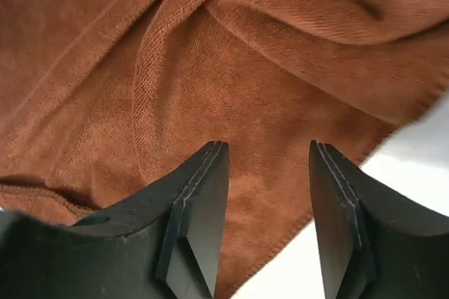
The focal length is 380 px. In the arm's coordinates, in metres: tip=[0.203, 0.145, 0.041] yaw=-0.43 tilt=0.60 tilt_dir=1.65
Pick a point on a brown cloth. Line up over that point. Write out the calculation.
Brown cloth: at (165, 11)
Where the gripper would land: (290, 107)
Error right in the image ≈ -0.058 m
Error up in the image ≈ 0.046 m
Image right, in the arm's axes = (cos(yaw), sin(yaw)) = (cos(-0.43), sin(-0.43)) = (0.909, -0.417)
Image up, in the arm's axes = (-sin(yaw), cos(yaw)) = (0.417, 0.909)
Move = error right · image right + error up · image up = -0.058 · (0.909, -0.417) + 0.046 · (0.417, 0.909) = (-0.034, 0.066) m
New position = tip + move = (0.203, 0.145) + (-0.034, 0.066) = (0.169, 0.211) m
Distance to move = √((-0.034)² + 0.066²) = 0.074 m
Lined up before the move (within 0.02 m)? 0.074 ≥ 0.02, so no
